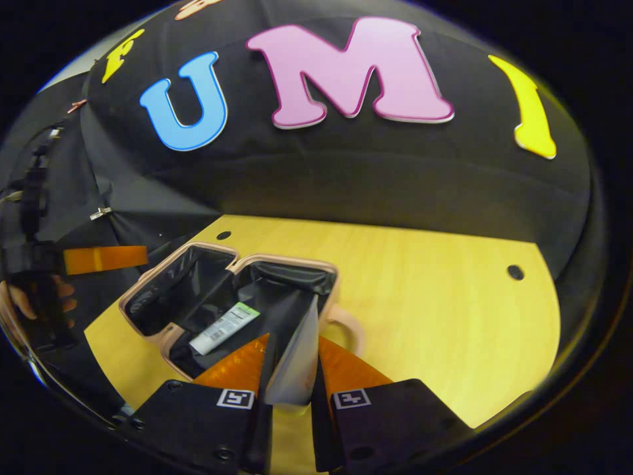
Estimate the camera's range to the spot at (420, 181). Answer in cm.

41.3 cm

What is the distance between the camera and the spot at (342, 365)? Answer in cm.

9.4 cm

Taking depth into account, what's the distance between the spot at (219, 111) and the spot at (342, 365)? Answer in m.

0.548 m

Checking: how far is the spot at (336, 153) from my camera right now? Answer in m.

0.419 m

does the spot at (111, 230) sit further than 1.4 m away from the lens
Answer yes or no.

No

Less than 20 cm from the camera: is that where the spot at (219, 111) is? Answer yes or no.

No

